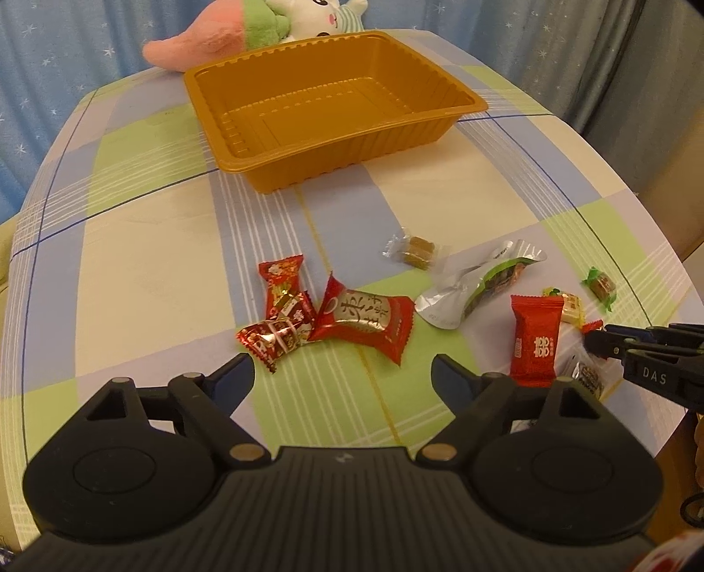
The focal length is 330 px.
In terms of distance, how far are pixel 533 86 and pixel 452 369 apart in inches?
54.81

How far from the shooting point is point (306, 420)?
0.191 metres

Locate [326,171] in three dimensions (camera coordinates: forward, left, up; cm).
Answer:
(29.9, 1.7, 10.1)

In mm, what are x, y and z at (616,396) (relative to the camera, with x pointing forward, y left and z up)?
(195, -231, -100)

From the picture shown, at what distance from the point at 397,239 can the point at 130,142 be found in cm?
35.9

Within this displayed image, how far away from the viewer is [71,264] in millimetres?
239

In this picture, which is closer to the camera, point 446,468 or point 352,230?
point 446,468

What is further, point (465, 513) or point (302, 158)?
point (302, 158)

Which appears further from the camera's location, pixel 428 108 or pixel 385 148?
pixel 428 108

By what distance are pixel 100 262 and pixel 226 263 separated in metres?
0.132

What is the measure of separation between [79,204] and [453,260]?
400 millimetres

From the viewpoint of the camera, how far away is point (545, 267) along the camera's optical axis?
0.852ft

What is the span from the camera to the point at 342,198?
0.289m

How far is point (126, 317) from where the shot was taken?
21.8 centimetres

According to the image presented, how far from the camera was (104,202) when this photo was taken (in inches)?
11.03

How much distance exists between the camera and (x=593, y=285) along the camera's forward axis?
0.801 ft

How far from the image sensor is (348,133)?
23.9cm

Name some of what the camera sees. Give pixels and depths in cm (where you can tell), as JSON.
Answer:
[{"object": "clear-wrapped brown candy", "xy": [416, 251]}, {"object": "large red candy", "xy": [362, 317], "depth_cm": 19.8}, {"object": "orange tray", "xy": [352, 128]}]
